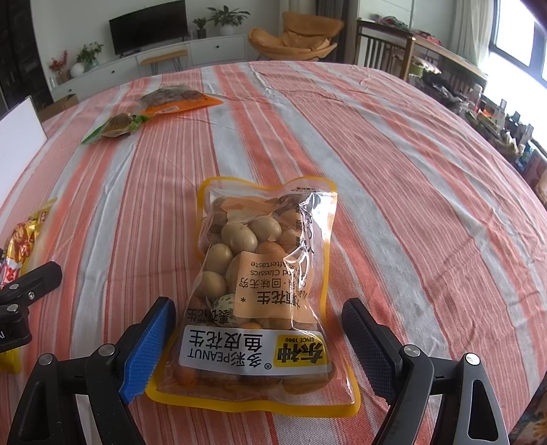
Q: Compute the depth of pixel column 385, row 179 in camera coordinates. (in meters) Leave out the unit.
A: 0.191
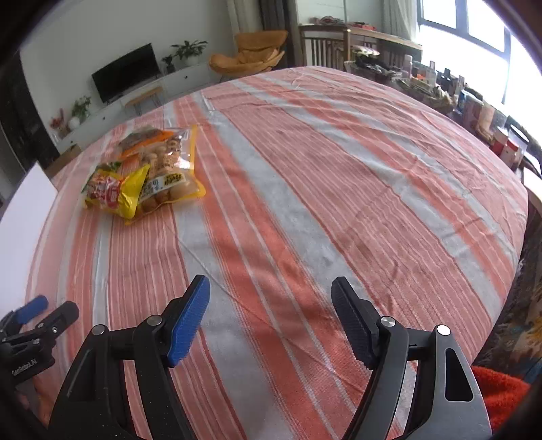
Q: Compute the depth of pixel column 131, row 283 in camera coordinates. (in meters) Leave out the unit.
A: 0.144
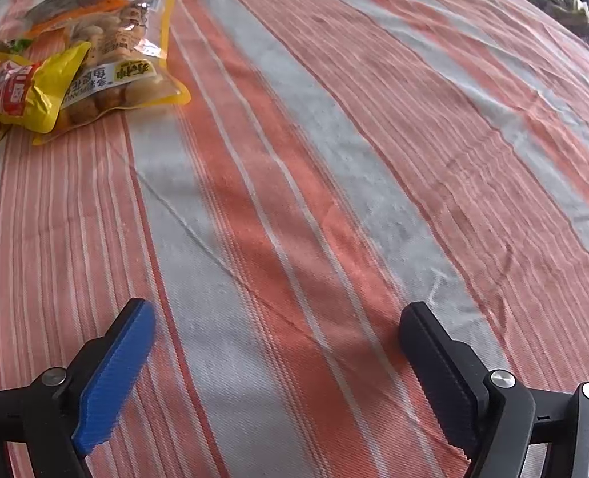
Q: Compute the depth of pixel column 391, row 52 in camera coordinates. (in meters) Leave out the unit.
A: 0.206
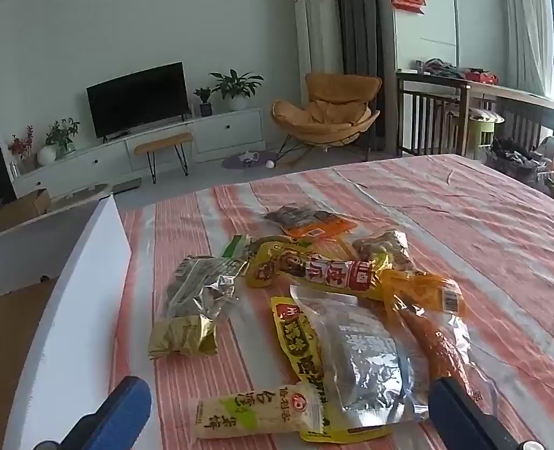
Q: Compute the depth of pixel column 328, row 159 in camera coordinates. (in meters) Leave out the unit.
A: 2.426
